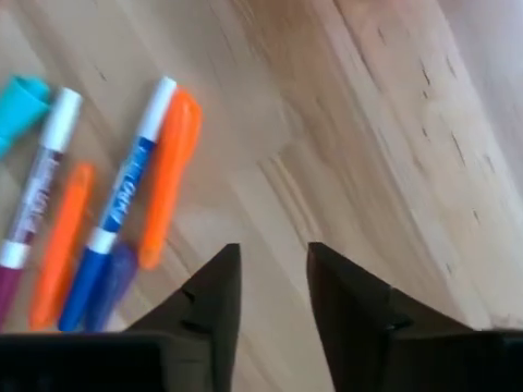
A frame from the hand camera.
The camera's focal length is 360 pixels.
### To tow the orange marker @ (167, 180) closer to the centre of the photo, which side of it should the rope be tied to, left or right?
Right

### Is the gripper's right side, from the camera's view, the side facing the orange marker @ (167, 180)?
No

### If the gripper moved right, as seen from its wrist camera, would that carry it toward the blue-and-white marker @ (131, 185)?
No

